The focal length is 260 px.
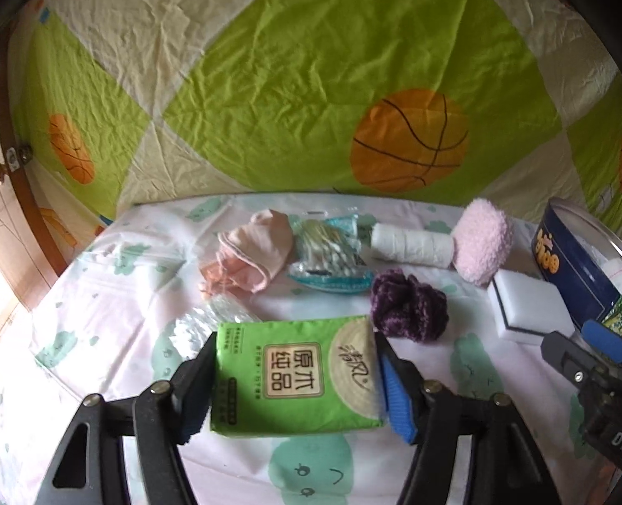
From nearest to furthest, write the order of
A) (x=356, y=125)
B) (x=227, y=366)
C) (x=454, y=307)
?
(x=227, y=366) → (x=454, y=307) → (x=356, y=125)

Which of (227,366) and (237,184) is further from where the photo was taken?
(237,184)

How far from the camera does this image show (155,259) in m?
0.241

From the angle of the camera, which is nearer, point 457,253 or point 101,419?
point 101,419

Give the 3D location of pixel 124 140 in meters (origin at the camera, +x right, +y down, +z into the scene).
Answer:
(-0.270, -0.174, 0.275)

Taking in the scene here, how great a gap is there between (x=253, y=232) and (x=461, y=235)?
193 mm

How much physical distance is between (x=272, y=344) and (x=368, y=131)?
248 millimetres

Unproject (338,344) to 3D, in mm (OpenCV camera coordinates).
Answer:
(11, 36, 95)

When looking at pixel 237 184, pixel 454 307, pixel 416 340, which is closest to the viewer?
pixel 416 340

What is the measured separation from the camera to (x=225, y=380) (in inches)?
3.32

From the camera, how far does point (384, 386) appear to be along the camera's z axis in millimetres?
87

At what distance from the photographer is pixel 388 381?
0.086 meters

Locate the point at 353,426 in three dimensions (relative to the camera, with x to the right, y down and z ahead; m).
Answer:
(0.016, 0.062, 0.075)

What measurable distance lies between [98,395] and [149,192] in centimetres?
38.0

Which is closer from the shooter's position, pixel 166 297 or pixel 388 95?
pixel 166 297

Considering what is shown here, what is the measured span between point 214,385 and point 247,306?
0.355 ft

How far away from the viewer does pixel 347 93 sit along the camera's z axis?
22.9 cm

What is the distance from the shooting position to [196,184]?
333mm

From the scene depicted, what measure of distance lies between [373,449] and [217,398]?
9.1 cm

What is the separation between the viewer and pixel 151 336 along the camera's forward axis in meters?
0.163

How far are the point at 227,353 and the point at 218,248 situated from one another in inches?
7.15

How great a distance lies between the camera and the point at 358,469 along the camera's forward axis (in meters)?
0.096

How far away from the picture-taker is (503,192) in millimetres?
298
